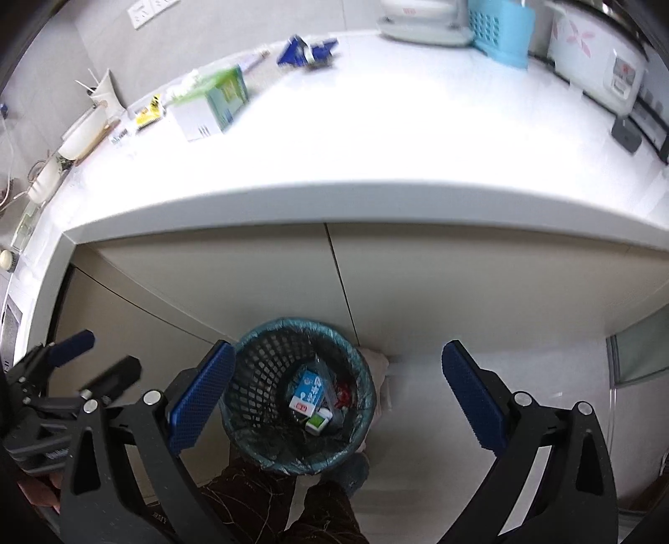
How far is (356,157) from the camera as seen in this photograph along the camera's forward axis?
0.157 metres

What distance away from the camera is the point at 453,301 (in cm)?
34.0

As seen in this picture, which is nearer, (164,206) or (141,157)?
(164,206)

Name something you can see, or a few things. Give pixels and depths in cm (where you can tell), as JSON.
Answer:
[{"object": "yellow-black packet", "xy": [148, 113], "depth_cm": 27.7}, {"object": "blue wrapper", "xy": [309, 50]}, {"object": "bin", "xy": [259, 368], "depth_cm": 50.5}, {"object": "green-white box", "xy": [217, 100], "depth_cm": 17.8}]

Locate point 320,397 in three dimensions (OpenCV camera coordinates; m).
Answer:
(-0.049, 0.306, 0.582)

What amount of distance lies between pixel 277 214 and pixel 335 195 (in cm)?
4.8

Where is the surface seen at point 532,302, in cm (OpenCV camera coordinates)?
(30.0, 4.6, 31.8)

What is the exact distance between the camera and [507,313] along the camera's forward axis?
0.369m

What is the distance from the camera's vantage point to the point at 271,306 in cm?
43.3

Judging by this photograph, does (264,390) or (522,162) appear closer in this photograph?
(522,162)

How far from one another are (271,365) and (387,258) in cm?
41.8

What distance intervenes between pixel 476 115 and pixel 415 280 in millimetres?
195

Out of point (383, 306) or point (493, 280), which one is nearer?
point (493, 280)

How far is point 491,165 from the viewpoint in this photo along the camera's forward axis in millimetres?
143

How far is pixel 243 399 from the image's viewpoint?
44.9 centimetres

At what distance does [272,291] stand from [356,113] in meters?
0.268

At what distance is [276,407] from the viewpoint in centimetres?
55.3

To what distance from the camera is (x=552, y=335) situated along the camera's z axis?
50.3cm
